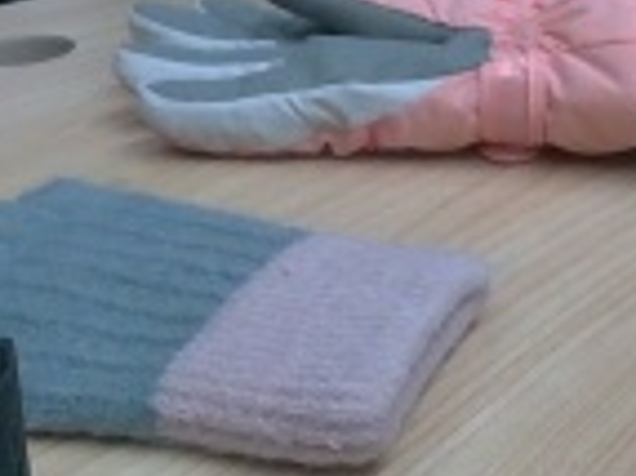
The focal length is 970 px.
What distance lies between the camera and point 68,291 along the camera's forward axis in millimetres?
245

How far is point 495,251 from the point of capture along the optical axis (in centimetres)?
27.6

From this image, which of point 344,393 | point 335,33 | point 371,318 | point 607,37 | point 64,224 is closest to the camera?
point 344,393

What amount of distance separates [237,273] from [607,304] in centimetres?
9.6

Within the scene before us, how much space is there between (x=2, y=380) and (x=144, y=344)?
134 millimetres

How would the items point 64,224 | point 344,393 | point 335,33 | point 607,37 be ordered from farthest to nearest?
point 335,33 → point 607,37 → point 64,224 → point 344,393

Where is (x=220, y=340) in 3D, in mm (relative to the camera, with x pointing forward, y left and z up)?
(218, 22, -23)

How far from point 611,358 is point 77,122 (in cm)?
24.0

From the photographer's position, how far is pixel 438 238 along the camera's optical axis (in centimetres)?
28.5

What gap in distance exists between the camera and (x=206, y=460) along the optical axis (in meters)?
0.201

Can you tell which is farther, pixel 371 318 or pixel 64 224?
pixel 64 224

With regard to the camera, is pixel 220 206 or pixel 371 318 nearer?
pixel 371 318

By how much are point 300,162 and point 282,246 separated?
89 millimetres

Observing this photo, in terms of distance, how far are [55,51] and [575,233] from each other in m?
0.289

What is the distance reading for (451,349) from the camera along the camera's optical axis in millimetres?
227

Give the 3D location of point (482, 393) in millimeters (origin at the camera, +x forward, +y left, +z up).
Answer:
(217, -38, -36)

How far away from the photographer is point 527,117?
31.5cm

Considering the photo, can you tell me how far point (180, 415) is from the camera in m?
0.203

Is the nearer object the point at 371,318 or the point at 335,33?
the point at 371,318

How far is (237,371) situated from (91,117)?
0.684ft

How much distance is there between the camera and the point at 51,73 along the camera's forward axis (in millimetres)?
443

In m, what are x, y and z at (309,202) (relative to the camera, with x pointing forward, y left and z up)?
(0.312, 0.002, 0.011)

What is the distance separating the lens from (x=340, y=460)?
0.192 metres
